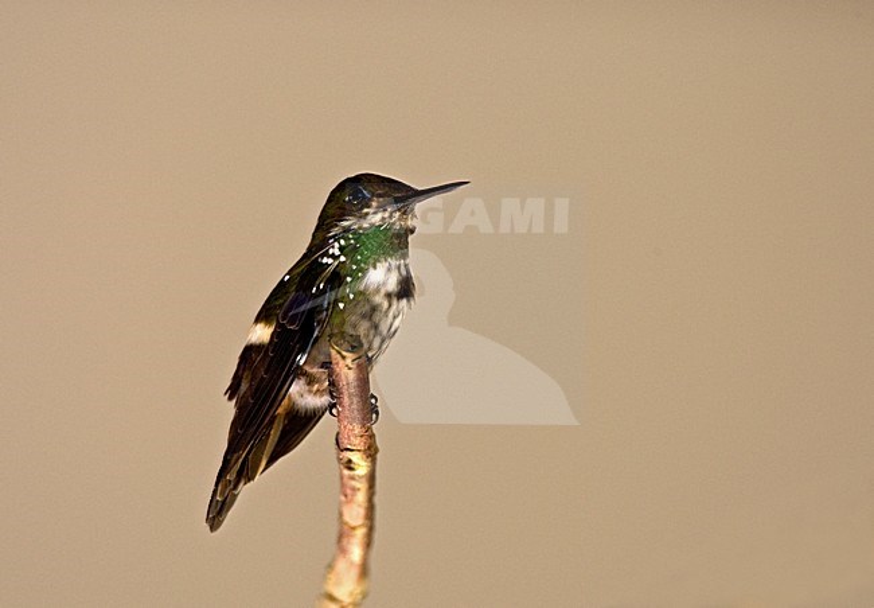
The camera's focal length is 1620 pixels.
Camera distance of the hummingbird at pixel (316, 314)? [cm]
27.6
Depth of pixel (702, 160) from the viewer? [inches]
12.3
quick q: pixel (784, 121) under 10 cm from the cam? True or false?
False
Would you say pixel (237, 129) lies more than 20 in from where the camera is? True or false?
False
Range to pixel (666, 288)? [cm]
31.1
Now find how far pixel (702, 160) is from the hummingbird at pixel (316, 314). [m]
0.086
